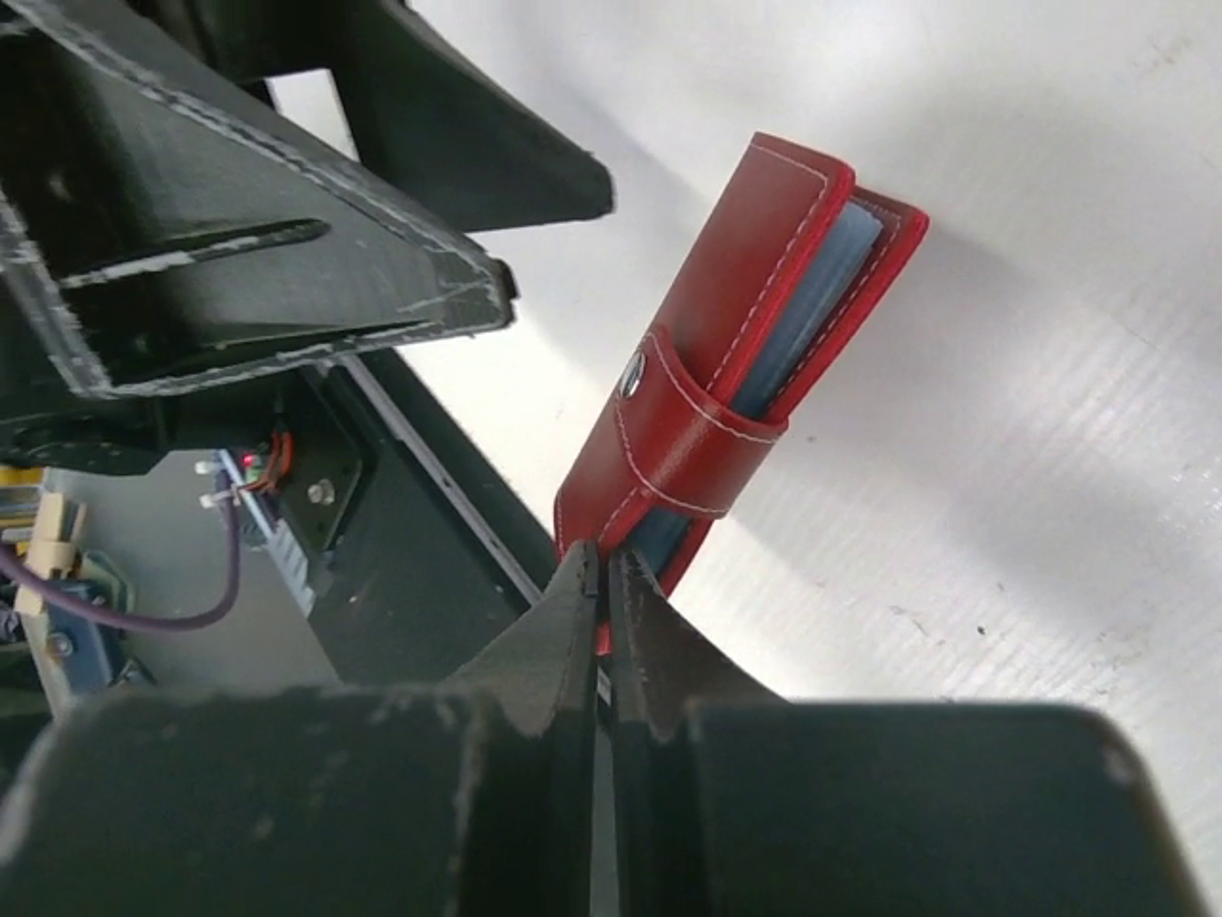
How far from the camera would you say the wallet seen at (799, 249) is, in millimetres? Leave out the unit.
111
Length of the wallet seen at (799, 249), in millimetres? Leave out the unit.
71
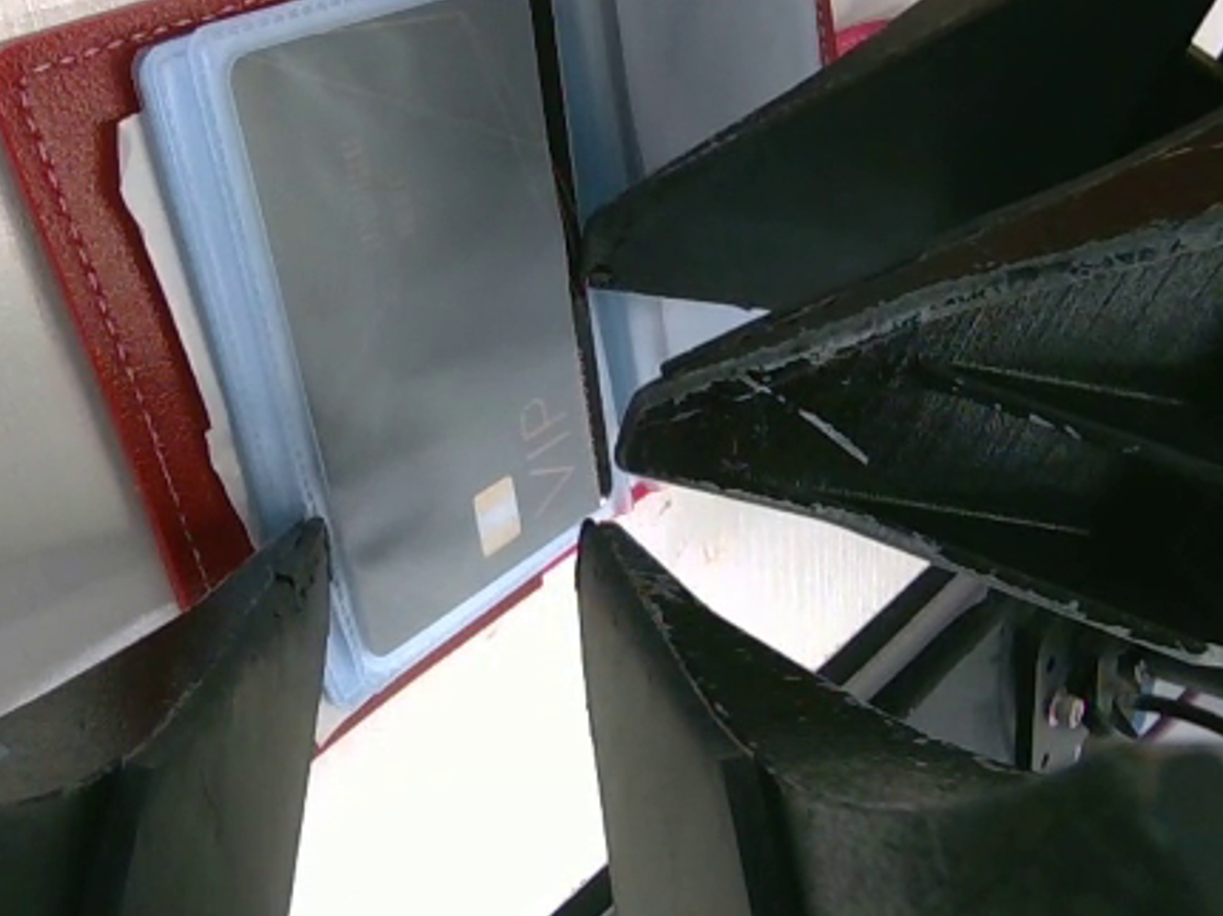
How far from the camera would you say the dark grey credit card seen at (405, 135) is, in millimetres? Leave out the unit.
146
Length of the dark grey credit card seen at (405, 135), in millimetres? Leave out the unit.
83
